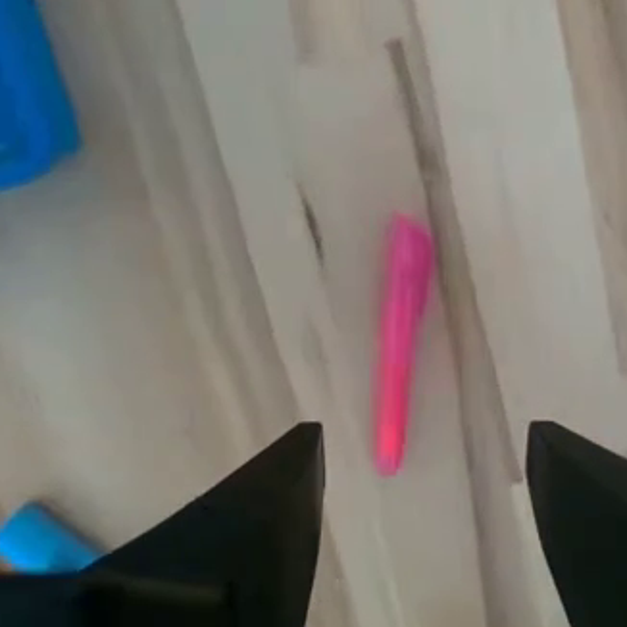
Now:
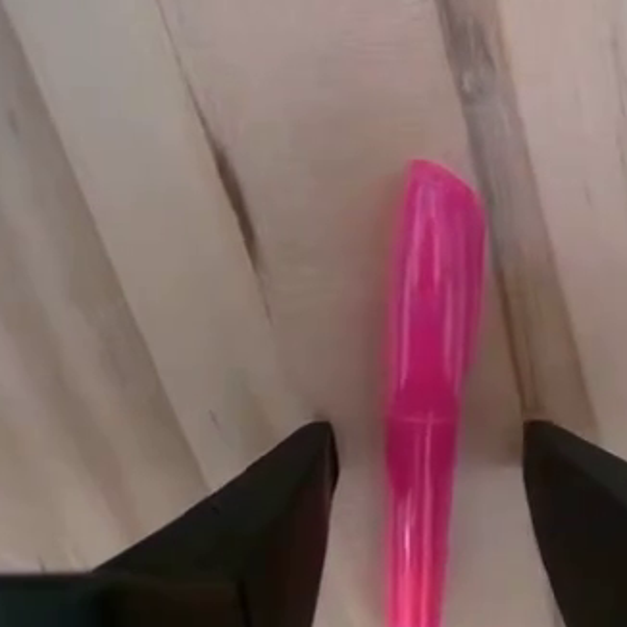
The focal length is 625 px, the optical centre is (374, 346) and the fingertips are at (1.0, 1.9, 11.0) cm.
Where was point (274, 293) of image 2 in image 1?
[328, 273]
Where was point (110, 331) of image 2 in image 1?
[246, 289]
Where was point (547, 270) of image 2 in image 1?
[465, 268]
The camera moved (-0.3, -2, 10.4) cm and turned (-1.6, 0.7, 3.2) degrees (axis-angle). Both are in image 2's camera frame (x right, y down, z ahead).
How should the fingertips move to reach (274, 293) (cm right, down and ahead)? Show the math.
Match in image 1: (328, 273)
Lens distortion: small
Corrected for the turn = (328, 273) rotated by (1.6, -0.7, -3.2) degrees = (316, 258)
Disparity in x = 316 - 274 = 42 px
Pixels from centre = 316 - 374 = -58 px
Depth = (focal length * move right - pixels from centre * move ahead) / disparity = (625 * (-0.3) - (-58) * 10.4) / 42 = (-187.5 - (-603.2)) / 42 = 415.7 / 42 = 9.9 cm
Right of the camera = (x - centre x) * depth / focal length = (274 - 374) * 9.9 / 625 = -1.6 cm
Down from the camera = (y - centre y) * depth / focal length = (293 - 346) * 9.9 / 625 = -0.8 cm
From the fingertips = (right, down, depth) - fingertips = (-1.6, -0.8, 9.9) - (1.0, 1.9, 11.0) = (-2.6, -2.7, -1.1) cm
Between the fingers? no
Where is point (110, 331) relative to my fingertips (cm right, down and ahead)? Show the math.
Match in image 1: (246, 289)
Lens distortion: small
Corrected for the turn = (246, 289) rotated by (1.6, -0.7, -3.2) degrees = (234, 279)
Disparity in x = 234 - 110 = 124 px
Pixels from centre = 234 - 374 = -140 px
Depth = (focal length * move right - pixels from centre * move ahead) / disparity = (625 * (-0.3) - (-140) * 10.4) / 124 = (-187.5 - (-1456)) / 124 = 1268.5 / 124 = 10.2 cm
Right of the camera = (x - centre x) * depth / focal length = (110 - 374) * 10.2 / 625 = -4.3 cm
Down from the camera = (y - centre y) * depth / focal length = (331 - 346) * 10.2 / 625 = -0.2 cm
From the fingertips = (right, down, depth) - fingertips = (-4.3, -0.2, 10.2) - (1.0, 1.9, 11.0) = (-5.3, -2.1, -0.8) cm
Between the fingers? no
